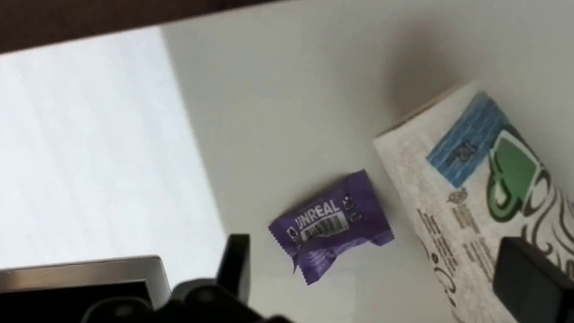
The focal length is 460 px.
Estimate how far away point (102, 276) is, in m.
0.34
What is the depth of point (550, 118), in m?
0.26
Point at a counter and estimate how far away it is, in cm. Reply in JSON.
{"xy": [269, 123], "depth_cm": 28.4}
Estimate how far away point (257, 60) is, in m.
0.27
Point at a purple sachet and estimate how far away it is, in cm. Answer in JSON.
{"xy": [334, 226], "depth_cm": 28.7}
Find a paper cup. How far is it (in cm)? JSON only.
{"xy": [482, 209], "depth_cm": 20.9}
